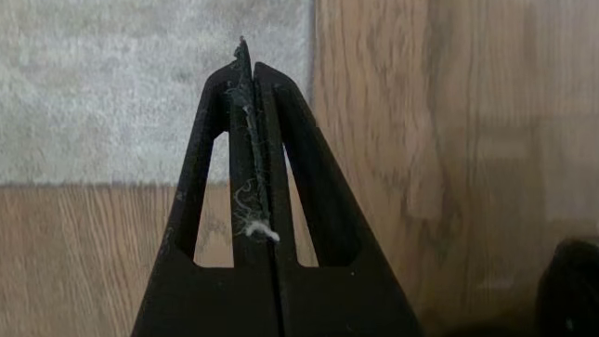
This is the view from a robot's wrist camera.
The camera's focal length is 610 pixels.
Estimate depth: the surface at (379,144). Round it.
Looks like 55 centimeters.
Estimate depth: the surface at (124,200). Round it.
Looks like 53 centimeters.
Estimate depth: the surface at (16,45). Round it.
Looks like 46 centimeters.
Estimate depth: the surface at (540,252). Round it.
Looks like 61 centimeters.
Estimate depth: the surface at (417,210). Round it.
Looks like 58 centimeters.
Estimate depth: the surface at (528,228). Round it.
Looks like 60 centimeters.
